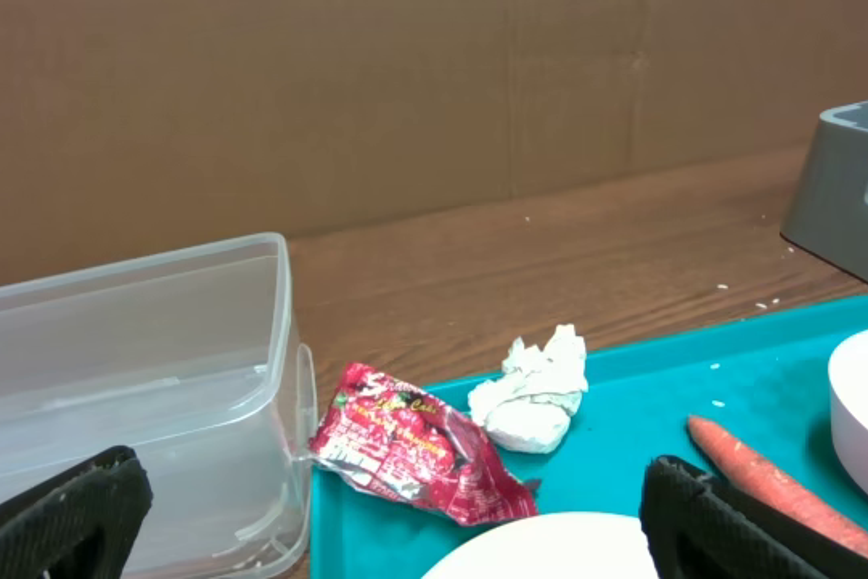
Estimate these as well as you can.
> Up or down: where is the red wrapper in the image relative to the plate @ column 581, row 546? Return JSON.
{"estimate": "up"}
> quick one: does the red wrapper move right or left to get to the plate @ column 581, row 546? Return JSON.
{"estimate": "right"}
> Which horizontal side of the tissue does the robot's hand occupy in the photo? Return JSON.
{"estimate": "left"}
